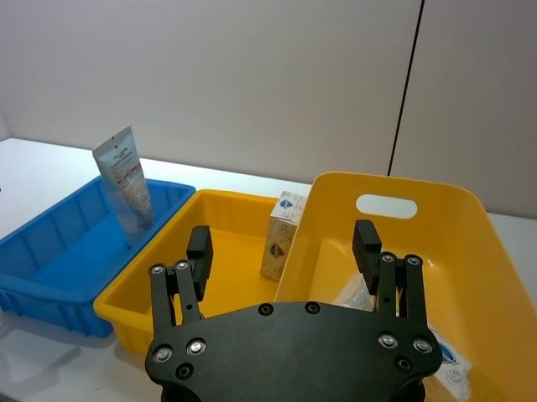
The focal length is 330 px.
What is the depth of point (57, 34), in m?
0.662
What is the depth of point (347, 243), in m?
0.453
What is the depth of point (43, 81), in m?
0.737
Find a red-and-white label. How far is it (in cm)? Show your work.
Position in the image: (125, 173)
Edges: (108, 192), (146, 181)
Apparent span = sqrt((146 - 108)^2 + (192 - 181)^2) = 40 px
Actual span: about 5.2 cm
Depth = focal length * actual span / apparent span = 330 * 5.2 / 40 = 42.9 cm
